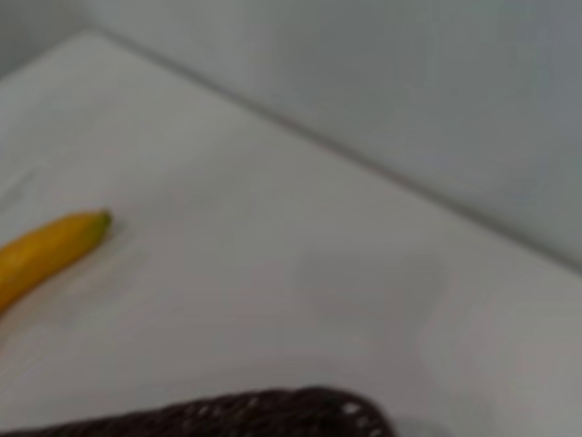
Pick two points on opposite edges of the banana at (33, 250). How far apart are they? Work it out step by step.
Actual span ≈ 3.8 cm
Endpoints: (22, 235), (52, 276)
Apparent span = √((52 − 22)² + (276 − 235)²) = 51 px
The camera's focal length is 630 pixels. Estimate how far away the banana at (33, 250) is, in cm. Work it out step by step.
Depth = focal length × actual span / apparent span = 630 × 3.8 / 51 = 46.9 cm
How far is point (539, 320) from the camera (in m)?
0.404
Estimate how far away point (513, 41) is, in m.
0.322
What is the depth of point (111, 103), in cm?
63.8
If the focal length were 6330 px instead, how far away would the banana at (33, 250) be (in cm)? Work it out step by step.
Depth = focal length × actual span / apparent span = 6330 × 3.8 / 51 = 471.6 cm
